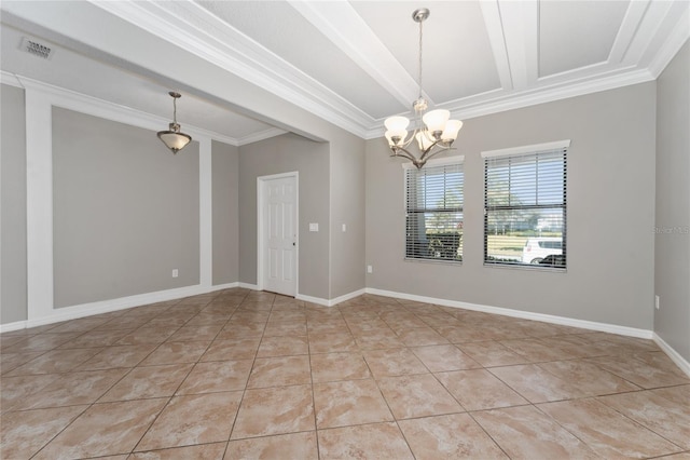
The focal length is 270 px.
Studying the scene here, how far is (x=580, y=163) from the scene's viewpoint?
3.21m

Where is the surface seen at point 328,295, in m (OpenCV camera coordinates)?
(-0.25, 0.99, 4.16)

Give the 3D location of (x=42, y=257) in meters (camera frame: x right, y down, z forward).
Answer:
(-3.70, 0.34, 3.34)

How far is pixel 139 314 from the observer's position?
12.3 feet

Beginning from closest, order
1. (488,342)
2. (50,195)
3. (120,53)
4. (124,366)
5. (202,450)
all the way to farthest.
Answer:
(202,450) → (120,53) → (124,366) → (488,342) → (50,195)

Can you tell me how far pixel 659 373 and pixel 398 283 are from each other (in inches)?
113

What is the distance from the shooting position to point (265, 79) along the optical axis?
117 inches

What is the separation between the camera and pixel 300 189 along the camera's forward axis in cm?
447

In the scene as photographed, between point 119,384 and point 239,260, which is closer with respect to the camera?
point 119,384

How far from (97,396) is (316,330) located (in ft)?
6.23

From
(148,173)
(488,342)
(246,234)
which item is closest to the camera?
(488,342)

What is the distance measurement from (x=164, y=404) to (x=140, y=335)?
1.57 meters

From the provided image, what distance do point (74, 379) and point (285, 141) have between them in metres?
3.85

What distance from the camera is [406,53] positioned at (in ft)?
8.95

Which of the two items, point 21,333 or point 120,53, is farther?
point 21,333

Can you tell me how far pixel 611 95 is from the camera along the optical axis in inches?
121

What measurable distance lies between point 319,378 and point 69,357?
7.77 ft

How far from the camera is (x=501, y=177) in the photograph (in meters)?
3.72

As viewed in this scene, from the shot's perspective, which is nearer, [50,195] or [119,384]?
[119,384]

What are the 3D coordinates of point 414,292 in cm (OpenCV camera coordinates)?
(112, 100, 440)

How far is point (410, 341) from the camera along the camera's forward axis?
289 centimetres

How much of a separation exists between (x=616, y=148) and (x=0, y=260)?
7.03 meters

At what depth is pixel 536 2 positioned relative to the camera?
211 centimetres
